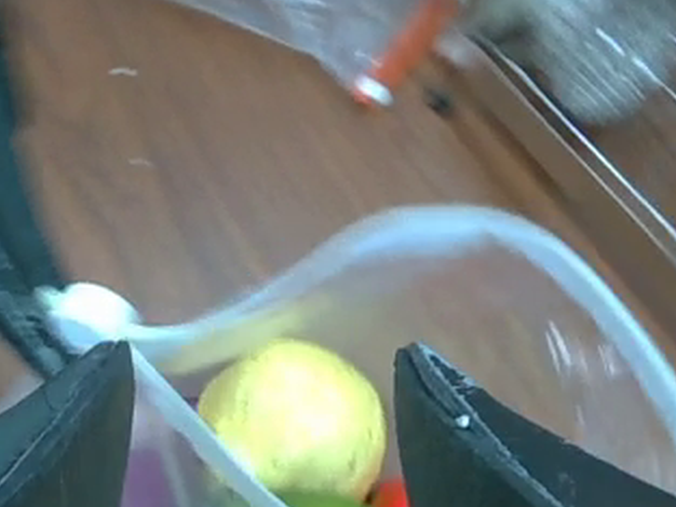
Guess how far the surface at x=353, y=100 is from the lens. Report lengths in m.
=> 0.627 metres
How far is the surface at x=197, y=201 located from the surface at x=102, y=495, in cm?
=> 46.7 centimetres
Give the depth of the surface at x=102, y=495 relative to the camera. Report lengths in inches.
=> 4.6 inches
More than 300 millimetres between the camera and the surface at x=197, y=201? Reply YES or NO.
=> YES
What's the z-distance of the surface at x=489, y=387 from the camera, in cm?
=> 51.5 centimetres
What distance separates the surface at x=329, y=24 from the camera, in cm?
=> 63.5 centimetres
